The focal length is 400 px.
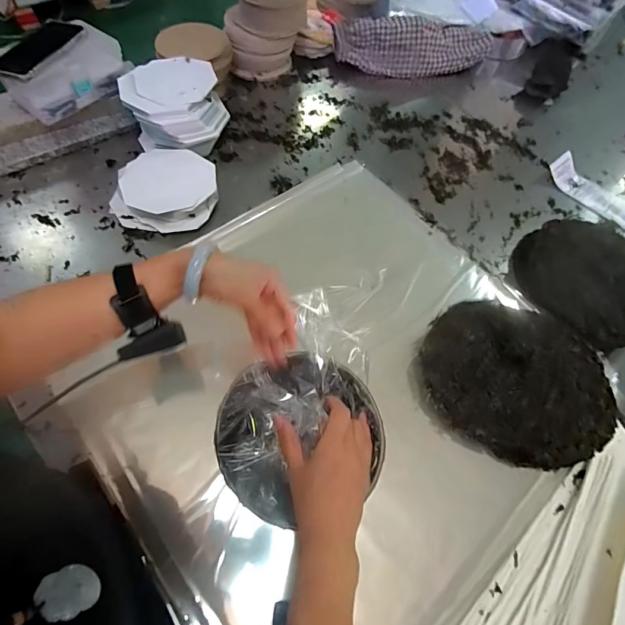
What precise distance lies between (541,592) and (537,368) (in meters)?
0.242

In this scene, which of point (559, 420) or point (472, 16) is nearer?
point (559, 420)

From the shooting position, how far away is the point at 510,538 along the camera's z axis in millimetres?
474

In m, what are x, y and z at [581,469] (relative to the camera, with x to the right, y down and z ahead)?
(0.332, 0.193, 0.520)

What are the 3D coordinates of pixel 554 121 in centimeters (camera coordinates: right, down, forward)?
(53.3, -42.4, 88.2)

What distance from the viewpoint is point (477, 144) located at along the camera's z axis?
0.832 m

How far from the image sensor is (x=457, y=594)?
0.441 m

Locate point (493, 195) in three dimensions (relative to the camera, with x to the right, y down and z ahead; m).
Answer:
(0.337, -0.220, 0.749)

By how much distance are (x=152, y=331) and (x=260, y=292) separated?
127 mm

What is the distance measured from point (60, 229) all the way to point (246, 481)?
1.689 feet

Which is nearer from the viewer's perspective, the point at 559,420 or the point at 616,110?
the point at 559,420

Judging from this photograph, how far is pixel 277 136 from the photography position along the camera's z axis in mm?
767

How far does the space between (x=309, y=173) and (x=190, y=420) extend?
1.624 ft

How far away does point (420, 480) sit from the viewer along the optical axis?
18.89 inches

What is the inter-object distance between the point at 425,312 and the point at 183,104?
524mm

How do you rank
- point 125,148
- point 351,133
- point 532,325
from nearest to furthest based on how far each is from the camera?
1. point 532,325
2. point 125,148
3. point 351,133

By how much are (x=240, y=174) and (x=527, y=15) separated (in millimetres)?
828

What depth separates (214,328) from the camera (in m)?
0.629

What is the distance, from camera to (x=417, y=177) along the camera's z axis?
760 mm

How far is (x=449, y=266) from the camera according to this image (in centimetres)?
62.2

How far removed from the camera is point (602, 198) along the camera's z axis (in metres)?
0.773

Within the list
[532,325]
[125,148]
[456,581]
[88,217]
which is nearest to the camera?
[456,581]
